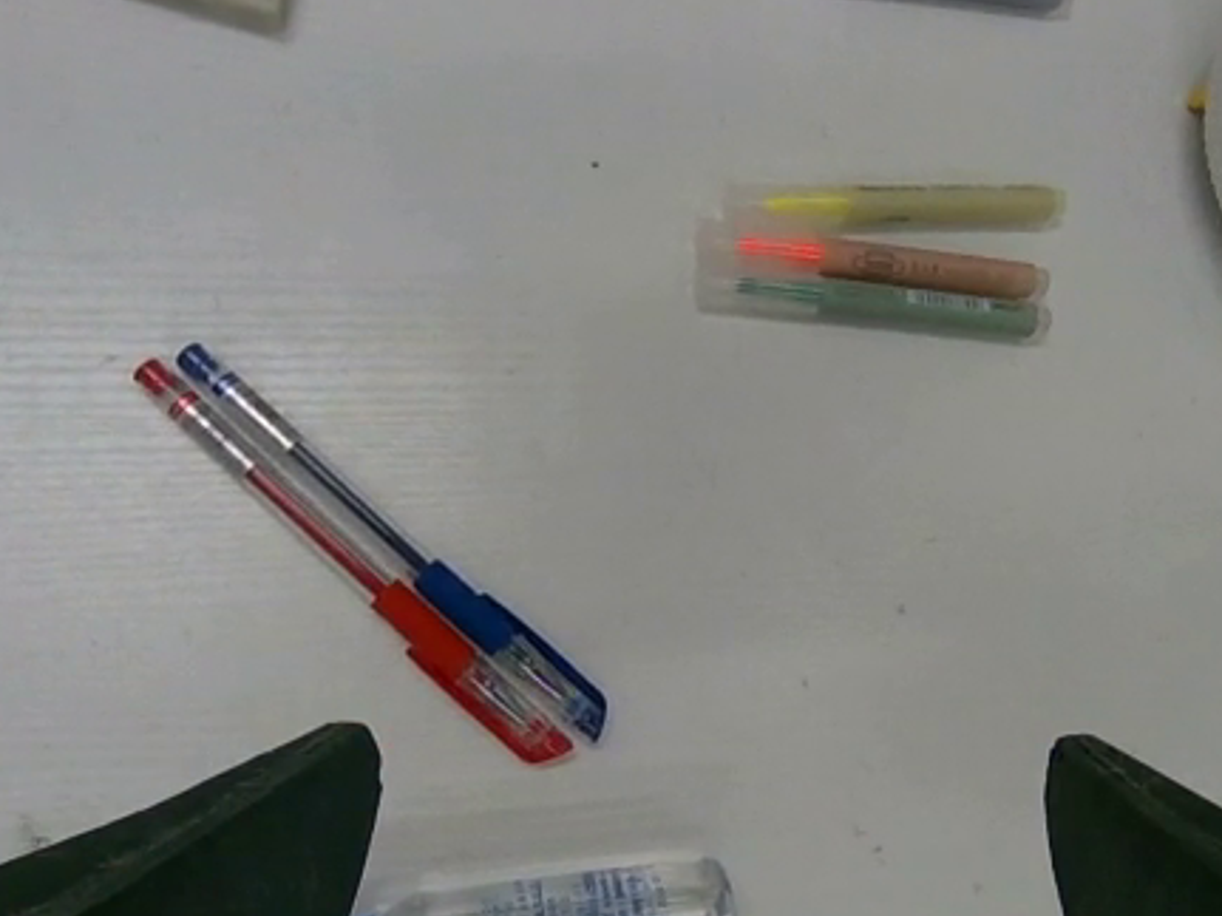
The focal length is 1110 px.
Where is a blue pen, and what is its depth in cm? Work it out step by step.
Location: (477, 613)
Opposite edges: (179, 357), (602, 722)
Span in pixels = sqrt((602 - 179)^2 + (722 - 357)^2) = 559 px
Actual span ≈ 14.6 cm
Distance = focal length * actual span / span in pixels = 1110 * 14.6 / 559 = 29.0 cm
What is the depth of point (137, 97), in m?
0.295
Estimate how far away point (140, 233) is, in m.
0.291
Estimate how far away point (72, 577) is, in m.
0.278
